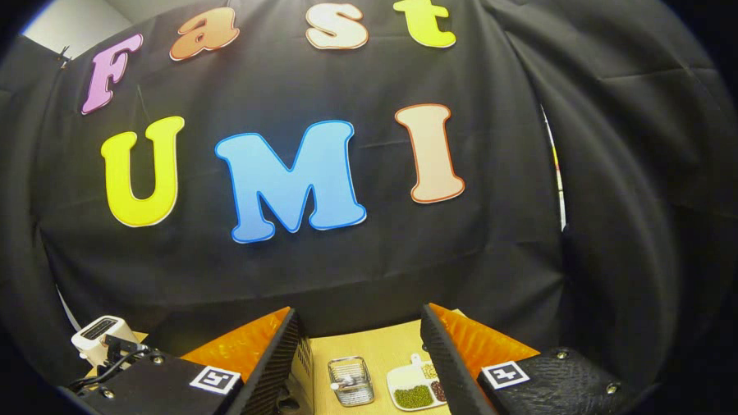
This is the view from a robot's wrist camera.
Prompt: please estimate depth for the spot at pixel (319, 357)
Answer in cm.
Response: Estimated at 55.5 cm.

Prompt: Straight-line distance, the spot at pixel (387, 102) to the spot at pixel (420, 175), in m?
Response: roughly 0.237 m

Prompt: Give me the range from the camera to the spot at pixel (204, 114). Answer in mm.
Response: The spot at pixel (204, 114) sits about 548 mm away.

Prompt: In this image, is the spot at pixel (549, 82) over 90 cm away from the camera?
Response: No.

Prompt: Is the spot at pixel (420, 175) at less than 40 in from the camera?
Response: Yes.

